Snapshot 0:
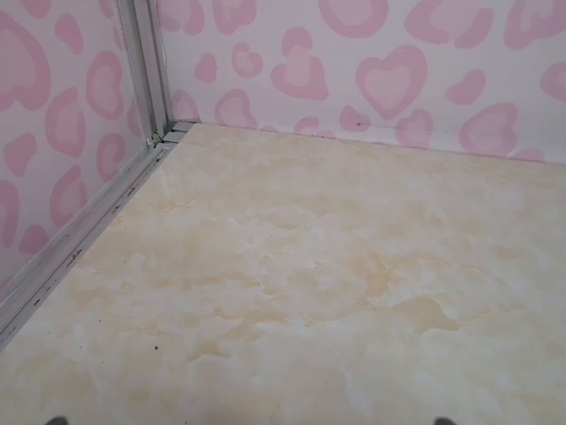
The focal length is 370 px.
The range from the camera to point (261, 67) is 45.4 cm.
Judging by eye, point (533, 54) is 39.5 cm from the camera.
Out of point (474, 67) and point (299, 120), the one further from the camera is point (299, 120).
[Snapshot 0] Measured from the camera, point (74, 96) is 36.9 cm away.
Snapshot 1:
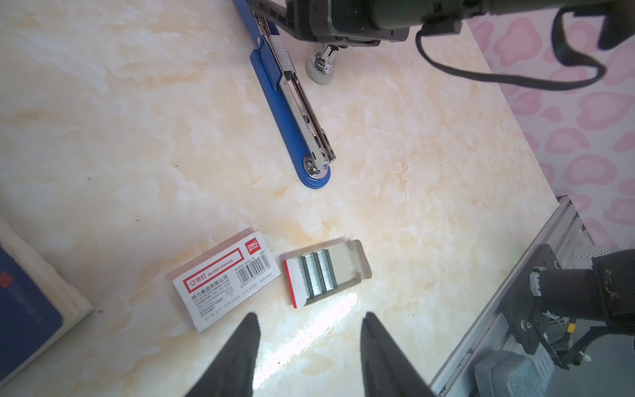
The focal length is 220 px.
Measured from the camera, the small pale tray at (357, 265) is 22.4 cm away.
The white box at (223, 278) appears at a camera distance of 16.7 cm.
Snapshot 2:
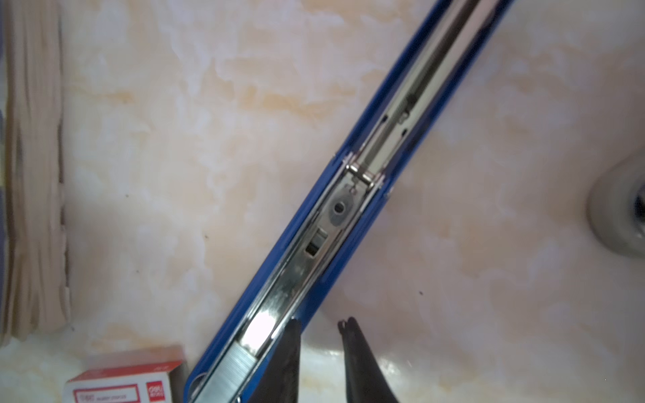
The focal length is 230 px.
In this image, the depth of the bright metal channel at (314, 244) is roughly 9.8 cm.
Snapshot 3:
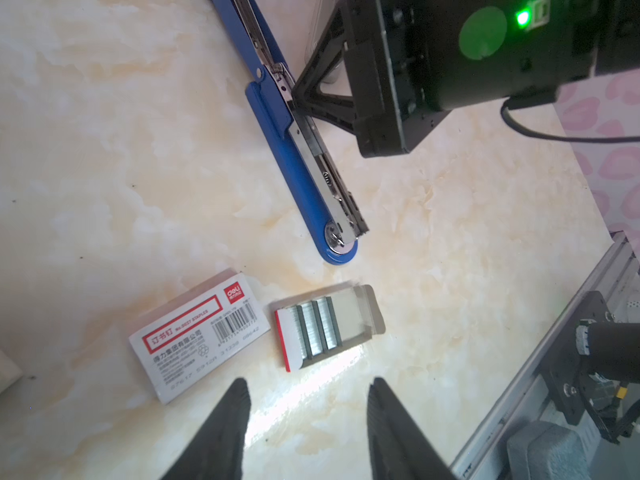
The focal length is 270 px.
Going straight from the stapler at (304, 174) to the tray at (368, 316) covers 11.7 cm.
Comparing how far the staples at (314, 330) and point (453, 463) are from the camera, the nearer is the staples at (314, 330).
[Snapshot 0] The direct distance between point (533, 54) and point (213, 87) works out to 34.7 cm.
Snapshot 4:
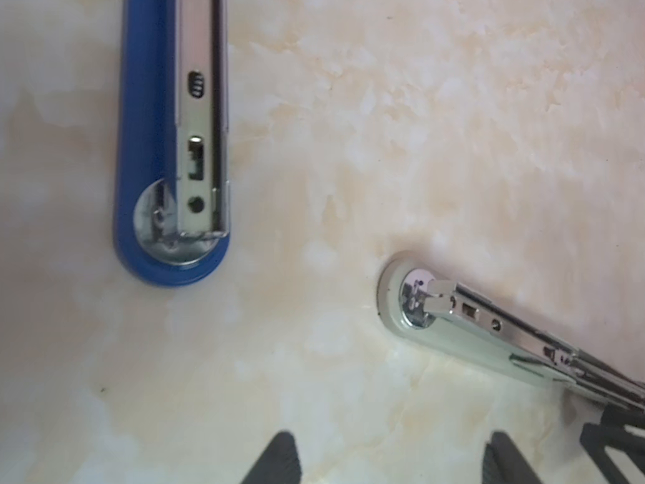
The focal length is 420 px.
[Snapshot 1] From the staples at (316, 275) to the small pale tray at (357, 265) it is 4.5 cm.
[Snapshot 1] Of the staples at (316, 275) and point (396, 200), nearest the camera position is the staples at (316, 275).
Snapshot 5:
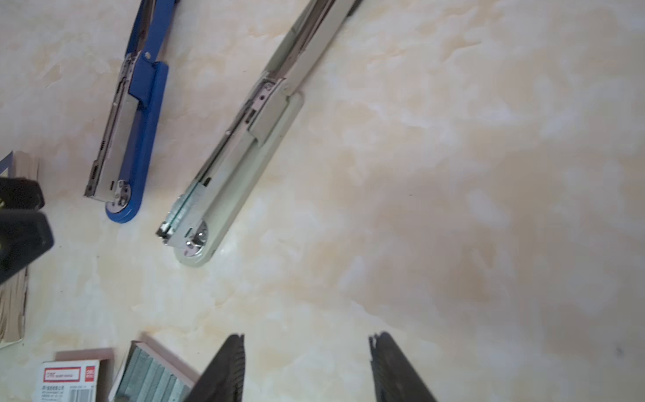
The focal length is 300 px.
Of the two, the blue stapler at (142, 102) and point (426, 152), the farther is the blue stapler at (142, 102).
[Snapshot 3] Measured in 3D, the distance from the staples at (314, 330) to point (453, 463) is 16.9 cm.
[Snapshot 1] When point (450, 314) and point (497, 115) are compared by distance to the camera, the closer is point (450, 314).
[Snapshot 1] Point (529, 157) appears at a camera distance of 48.4 cm.
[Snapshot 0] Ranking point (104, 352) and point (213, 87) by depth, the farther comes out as point (213, 87).
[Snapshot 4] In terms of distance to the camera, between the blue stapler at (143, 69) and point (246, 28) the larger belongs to point (246, 28).
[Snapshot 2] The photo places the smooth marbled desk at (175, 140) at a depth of 12.6 cm.
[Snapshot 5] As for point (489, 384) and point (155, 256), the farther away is point (155, 256).
